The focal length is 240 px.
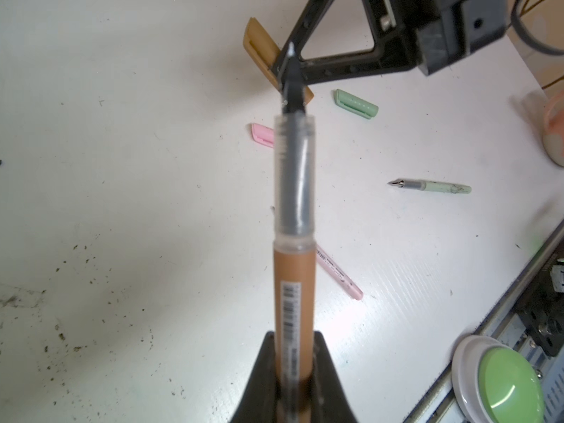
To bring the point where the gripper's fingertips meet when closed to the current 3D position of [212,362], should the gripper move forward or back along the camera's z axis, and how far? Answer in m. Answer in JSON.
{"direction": "forward", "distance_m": 0.107}

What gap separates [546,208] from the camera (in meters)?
0.345

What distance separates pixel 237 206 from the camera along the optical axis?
234mm

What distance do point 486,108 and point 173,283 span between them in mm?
497

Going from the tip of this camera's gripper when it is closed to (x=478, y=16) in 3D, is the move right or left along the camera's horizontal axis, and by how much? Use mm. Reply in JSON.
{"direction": "right", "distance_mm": 68}

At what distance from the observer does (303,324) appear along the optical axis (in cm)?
6.5

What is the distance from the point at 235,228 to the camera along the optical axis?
0.229 meters

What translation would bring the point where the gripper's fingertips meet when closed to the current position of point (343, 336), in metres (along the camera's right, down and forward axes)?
(0.056, 0.064, 0.136)

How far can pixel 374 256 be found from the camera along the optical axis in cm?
25.7

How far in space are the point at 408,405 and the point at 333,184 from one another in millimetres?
224

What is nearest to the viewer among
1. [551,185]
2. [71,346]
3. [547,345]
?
[71,346]

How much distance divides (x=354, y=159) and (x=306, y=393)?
0.249 meters

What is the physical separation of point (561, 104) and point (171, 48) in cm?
55.4

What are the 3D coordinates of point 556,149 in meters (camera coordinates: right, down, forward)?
(0.444, -0.094, 0.356)

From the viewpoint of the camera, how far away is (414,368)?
240 millimetres

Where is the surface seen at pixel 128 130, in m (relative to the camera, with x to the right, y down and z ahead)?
(-0.141, -0.071, 0.227)

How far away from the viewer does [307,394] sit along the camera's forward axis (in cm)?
7.1

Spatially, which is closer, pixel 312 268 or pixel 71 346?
pixel 312 268

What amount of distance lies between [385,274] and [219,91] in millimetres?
259

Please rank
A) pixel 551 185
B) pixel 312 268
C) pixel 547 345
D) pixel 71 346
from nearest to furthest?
pixel 312 268 < pixel 71 346 < pixel 547 345 < pixel 551 185

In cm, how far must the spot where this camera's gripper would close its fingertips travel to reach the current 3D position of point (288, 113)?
8.2

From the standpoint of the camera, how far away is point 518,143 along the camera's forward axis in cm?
36.4

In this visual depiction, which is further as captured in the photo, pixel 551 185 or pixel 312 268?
pixel 551 185

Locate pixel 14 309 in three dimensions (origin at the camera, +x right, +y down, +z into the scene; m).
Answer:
(-0.192, 0.066, 0.181)

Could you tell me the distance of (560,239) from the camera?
0.337m

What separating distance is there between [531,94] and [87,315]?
69.3 centimetres
